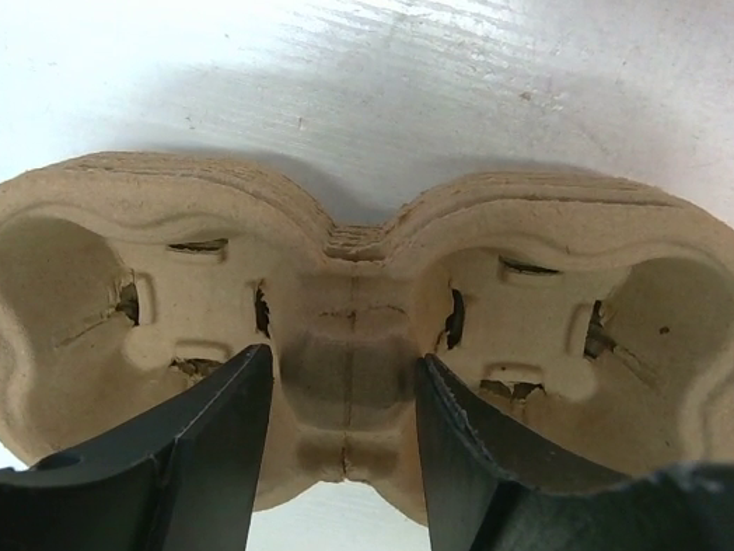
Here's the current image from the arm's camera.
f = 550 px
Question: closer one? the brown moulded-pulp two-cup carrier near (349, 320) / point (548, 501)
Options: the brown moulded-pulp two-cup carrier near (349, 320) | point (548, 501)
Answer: point (548, 501)

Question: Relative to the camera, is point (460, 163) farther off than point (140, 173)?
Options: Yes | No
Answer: Yes

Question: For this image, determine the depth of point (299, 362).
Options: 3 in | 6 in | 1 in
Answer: 6 in

